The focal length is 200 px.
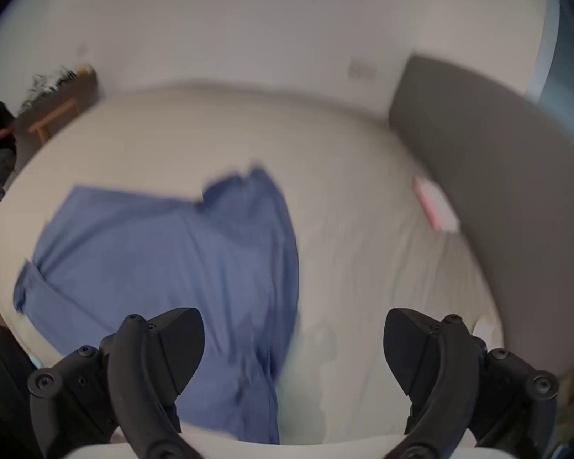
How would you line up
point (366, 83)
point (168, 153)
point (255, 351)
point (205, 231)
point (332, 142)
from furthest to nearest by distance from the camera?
point (366, 83) → point (332, 142) → point (168, 153) → point (205, 231) → point (255, 351)

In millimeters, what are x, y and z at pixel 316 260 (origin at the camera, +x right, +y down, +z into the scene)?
(60, 62, 400)

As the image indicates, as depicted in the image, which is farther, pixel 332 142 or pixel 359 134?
pixel 359 134

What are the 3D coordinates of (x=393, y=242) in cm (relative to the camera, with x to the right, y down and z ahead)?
(26.4, 3.5, 45.9)

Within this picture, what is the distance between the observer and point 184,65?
2.952 feet

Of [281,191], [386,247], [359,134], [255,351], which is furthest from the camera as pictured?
[359,134]

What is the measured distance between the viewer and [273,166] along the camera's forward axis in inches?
22.48

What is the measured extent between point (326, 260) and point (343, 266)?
0.04 metres

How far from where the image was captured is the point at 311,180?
1.822 feet

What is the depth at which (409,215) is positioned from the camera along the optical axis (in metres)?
0.54

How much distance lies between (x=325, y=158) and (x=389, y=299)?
0.48m

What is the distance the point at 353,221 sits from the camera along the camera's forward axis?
48.3 centimetres

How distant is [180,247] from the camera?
36.7 centimetres

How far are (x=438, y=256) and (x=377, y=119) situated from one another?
3.342ft

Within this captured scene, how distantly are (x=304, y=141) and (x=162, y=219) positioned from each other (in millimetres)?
553

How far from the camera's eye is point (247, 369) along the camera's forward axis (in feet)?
0.84

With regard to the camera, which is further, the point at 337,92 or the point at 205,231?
the point at 337,92

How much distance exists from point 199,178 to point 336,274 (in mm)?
411

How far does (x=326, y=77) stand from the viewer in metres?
0.97

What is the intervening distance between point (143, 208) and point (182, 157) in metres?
0.22

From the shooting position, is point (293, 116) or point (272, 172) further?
point (293, 116)

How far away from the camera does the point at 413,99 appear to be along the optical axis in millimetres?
785

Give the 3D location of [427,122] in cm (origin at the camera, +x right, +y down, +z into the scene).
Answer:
(65.4, -49.2, 69.8)
